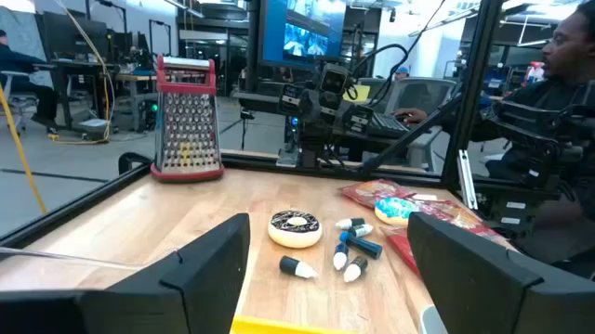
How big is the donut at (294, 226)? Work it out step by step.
Actual size ≈ 7.9 cm
Opposite edges: (268, 229), (321, 229)
Apparent size = 321 - 268 = 53 px
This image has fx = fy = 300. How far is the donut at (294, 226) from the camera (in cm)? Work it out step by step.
Distance = focal length · actual size / apparent size = 300 · 7.9 / 53 = 44.7 cm
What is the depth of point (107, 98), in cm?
410.8
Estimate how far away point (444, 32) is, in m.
3.945
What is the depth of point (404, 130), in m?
0.968
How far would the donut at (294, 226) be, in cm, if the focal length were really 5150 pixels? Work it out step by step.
Distance = focal length · actual size / apparent size = 5150 · 7.9 / 53 = 767.6 cm
